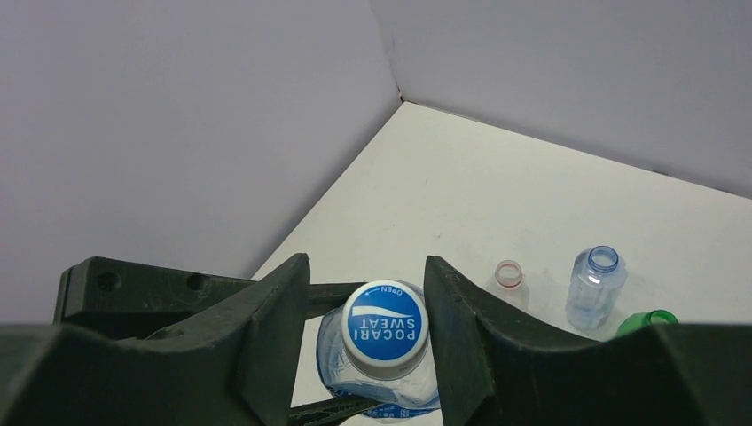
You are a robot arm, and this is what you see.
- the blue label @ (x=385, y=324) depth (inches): 5.0
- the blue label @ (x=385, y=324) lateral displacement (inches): right by 0.3
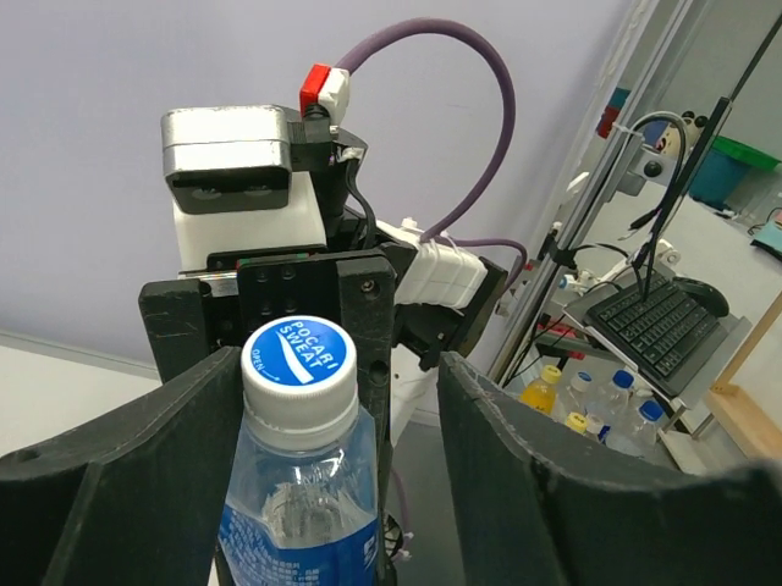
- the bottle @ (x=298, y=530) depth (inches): 5.5
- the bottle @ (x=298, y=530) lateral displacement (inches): left by 0.4
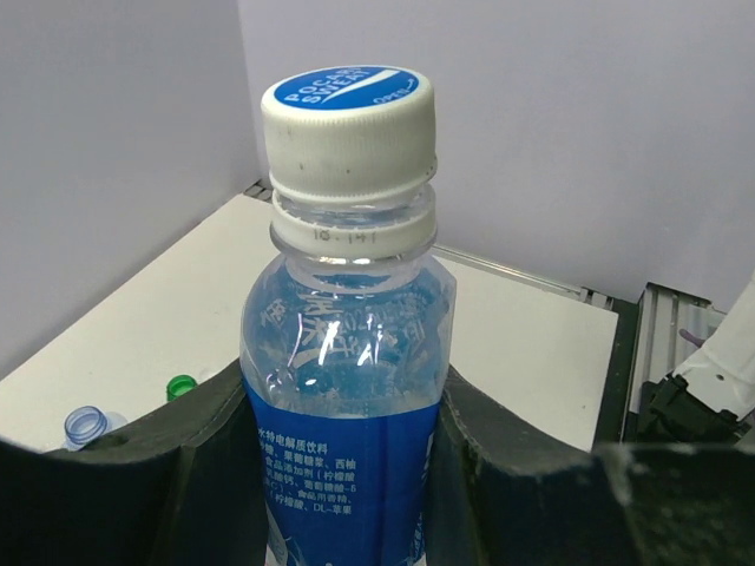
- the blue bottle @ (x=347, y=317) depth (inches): 3.6
